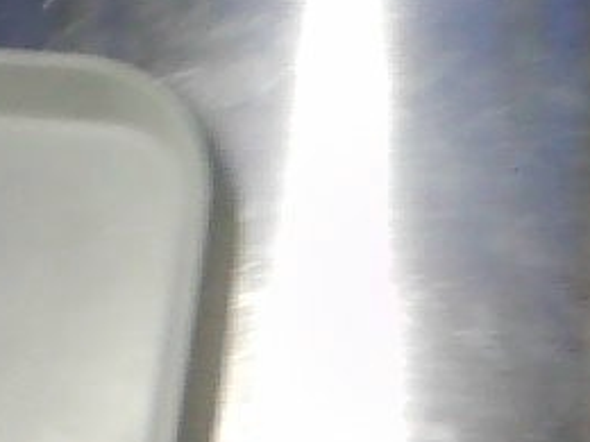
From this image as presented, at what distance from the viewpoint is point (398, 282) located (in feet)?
0.862

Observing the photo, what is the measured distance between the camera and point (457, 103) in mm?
276

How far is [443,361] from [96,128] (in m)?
0.102

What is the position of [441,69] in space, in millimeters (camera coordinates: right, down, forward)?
(36, -38, 280)

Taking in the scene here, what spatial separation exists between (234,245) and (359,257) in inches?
1.19

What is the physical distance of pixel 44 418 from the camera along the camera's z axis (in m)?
0.261

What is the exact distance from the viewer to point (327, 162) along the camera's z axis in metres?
0.276

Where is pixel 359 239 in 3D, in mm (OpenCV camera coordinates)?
(15, 4, 268)

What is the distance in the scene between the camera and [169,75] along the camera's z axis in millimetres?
291

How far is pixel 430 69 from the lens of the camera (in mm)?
281

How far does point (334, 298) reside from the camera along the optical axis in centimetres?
26.4

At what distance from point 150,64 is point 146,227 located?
1.81 inches

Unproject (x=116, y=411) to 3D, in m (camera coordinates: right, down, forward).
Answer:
(-0.040, 0.043, 0.259)

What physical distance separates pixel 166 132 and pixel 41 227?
3.8 centimetres

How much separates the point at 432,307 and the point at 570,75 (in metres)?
0.068

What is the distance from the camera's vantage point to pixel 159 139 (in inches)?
10.86

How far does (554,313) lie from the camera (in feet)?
0.832
